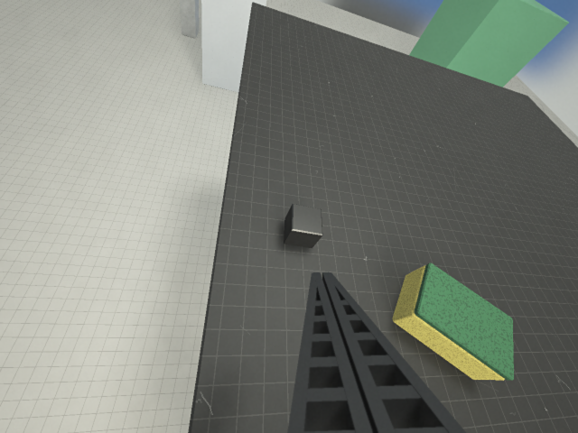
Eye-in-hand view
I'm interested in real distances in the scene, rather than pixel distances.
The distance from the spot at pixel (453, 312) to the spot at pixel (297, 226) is 15.0 cm.
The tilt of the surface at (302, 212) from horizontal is 0 degrees.
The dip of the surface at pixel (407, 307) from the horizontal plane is 90 degrees.
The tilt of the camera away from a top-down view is 36 degrees.
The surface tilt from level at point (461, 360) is 90 degrees.
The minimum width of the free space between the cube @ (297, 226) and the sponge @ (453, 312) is 9.6 cm.
